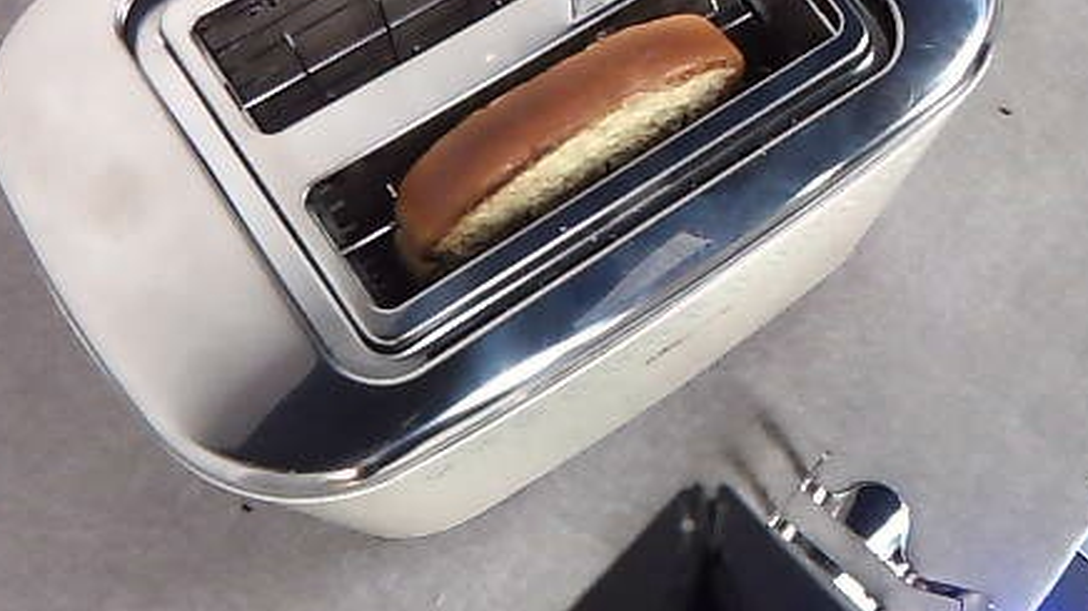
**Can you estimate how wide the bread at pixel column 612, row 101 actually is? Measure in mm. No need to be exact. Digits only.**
28

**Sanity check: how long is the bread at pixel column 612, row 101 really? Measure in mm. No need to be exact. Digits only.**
92

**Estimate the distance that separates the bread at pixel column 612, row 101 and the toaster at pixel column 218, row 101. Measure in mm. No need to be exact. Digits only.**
95

